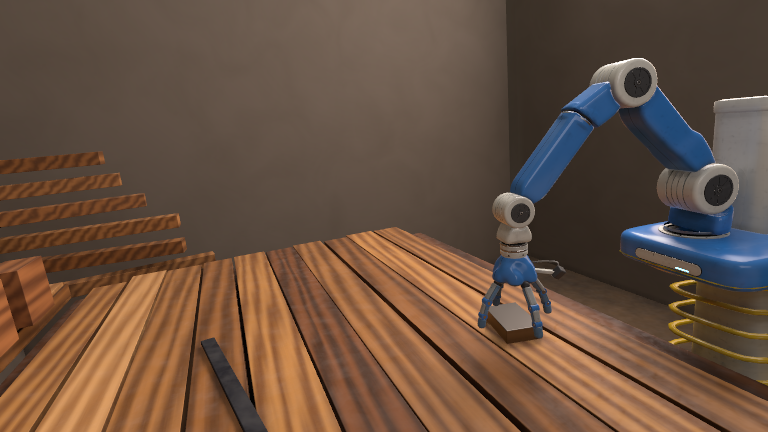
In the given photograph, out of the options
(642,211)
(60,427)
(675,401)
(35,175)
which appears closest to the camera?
(675,401)

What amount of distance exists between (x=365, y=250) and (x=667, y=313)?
2.093 meters

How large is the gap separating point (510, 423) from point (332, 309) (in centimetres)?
65.2

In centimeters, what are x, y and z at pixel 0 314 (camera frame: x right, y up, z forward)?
(-101.8, -26.2, 107.8)

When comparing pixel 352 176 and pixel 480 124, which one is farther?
pixel 480 124

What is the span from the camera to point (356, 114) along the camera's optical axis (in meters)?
3.060

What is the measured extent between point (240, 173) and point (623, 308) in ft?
9.045

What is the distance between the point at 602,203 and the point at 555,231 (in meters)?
0.558

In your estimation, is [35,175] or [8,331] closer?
[8,331]

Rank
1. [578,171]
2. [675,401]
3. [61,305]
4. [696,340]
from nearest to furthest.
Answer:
[675,401] → [696,340] → [61,305] → [578,171]

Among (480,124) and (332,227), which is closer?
(332,227)

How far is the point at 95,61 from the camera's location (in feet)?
7.917

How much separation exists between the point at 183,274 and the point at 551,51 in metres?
3.094

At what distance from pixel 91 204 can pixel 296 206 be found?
1331 mm

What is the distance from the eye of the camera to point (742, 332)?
37.69 inches

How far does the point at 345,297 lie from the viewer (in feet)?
4.386

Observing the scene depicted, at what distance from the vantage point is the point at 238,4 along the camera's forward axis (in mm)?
2645

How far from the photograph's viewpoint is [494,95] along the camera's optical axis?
11.436 feet

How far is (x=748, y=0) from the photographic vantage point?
2.045m

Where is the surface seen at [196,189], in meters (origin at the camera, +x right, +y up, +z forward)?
(-1.262, 0.178, 2.732)

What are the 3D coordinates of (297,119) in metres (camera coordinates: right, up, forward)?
(-0.619, 0.691, 2.904)

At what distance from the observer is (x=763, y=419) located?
67.4 centimetres

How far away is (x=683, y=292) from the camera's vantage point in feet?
3.541
